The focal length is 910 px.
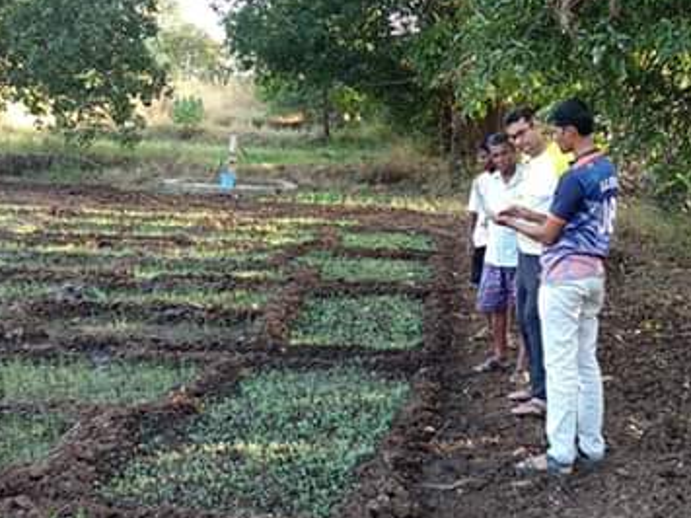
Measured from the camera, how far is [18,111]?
86.9 feet

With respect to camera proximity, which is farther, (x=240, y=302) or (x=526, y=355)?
(x=240, y=302)

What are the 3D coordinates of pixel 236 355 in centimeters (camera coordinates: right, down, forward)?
(-68, 61, 596)

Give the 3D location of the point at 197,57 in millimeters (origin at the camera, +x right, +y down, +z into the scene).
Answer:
(-7122, -9872, 45822)

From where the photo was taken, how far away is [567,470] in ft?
13.1

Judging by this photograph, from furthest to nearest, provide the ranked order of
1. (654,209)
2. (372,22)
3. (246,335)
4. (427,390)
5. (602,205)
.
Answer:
(372,22) > (654,209) > (246,335) > (427,390) > (602,205)

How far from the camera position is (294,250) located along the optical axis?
1012 cm

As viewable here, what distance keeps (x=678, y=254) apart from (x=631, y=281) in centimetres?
163

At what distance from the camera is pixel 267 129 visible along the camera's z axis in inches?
1146

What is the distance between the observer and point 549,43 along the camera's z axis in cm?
506

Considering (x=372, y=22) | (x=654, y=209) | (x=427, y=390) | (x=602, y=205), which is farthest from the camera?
(x=372, y=22)

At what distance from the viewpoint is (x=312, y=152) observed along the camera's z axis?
77.9ft

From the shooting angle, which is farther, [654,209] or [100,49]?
[100,49]

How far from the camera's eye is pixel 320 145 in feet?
83.5

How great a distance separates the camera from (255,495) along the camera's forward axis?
387cm

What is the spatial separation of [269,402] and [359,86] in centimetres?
1307

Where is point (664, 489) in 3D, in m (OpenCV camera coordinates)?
(1.34, 0.97, 3.70)

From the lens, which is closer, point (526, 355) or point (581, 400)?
point (581, 400)

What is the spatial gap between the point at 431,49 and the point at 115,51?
267 inches

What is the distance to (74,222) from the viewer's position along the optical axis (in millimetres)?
12261

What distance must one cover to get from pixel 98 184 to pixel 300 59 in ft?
15.5

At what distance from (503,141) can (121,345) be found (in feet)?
9.73

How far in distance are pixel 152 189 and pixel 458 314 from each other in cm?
1122
